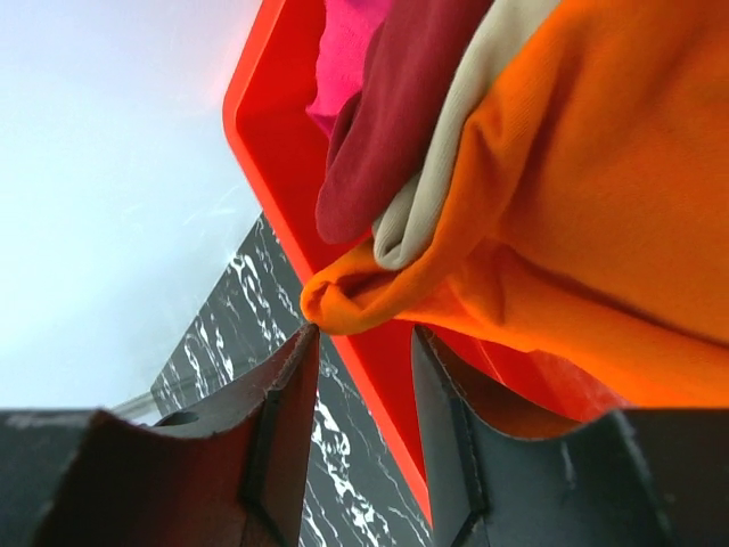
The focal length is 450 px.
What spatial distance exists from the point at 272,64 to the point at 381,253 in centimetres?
13.6

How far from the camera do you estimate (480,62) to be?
0.09 meters

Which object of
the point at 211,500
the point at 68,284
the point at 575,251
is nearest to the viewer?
the point at 211,500

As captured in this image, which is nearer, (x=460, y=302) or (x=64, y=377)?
(x=460, y=302)

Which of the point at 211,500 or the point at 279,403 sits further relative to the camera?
the point at 279,403

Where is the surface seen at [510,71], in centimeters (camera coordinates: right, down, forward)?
(2.7, -4.0, 8.5)

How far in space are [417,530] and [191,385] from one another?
1.345ft

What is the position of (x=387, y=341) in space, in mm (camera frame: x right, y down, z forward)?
(9, 31, 219)

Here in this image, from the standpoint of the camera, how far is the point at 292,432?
9.9 cm

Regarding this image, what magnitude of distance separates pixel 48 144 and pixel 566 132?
0.757 feet

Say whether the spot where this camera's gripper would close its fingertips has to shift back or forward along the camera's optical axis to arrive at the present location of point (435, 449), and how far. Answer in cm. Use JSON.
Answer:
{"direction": "back", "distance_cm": 4.9}

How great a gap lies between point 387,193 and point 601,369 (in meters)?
0.08

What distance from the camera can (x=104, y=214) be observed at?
0.28 metres

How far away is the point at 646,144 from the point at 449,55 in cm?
4.8

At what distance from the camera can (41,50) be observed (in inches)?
6.68

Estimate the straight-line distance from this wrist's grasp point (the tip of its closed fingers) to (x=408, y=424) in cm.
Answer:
7.7

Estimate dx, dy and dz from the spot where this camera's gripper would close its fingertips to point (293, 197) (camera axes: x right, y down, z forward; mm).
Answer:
(-37, -61, 81)

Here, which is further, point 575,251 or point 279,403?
point 575,251

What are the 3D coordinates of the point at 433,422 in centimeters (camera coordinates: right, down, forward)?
(1.5, 3.4, 10.4)

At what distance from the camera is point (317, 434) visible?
413 millimetres

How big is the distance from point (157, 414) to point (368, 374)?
763 millimetres

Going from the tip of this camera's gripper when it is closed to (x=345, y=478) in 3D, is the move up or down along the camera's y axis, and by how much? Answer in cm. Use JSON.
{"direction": "down", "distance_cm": 15.9}

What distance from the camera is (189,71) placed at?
214mm

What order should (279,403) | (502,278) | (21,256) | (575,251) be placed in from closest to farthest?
(279,403) < (575,251) < (502,278) < (21,256)

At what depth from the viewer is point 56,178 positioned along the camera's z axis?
232 millimetres

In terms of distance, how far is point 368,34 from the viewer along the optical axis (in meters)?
0.17

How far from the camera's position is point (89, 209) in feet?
0.88
